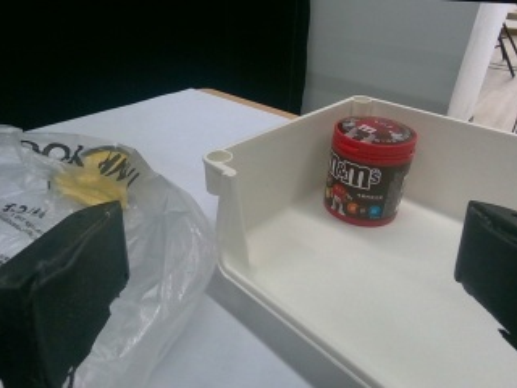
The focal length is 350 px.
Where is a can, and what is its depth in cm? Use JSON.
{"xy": [370, 172], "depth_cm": 26.4}
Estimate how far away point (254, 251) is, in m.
0.266
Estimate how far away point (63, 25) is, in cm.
96.2
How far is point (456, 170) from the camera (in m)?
0.291
